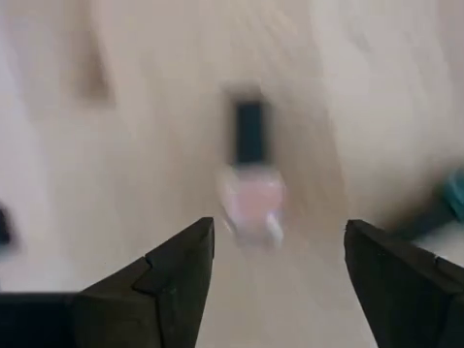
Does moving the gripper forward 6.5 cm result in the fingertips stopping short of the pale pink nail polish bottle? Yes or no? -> No.
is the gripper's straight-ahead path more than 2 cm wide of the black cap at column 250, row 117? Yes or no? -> Yes.
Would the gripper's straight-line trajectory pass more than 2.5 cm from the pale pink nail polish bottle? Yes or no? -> No.
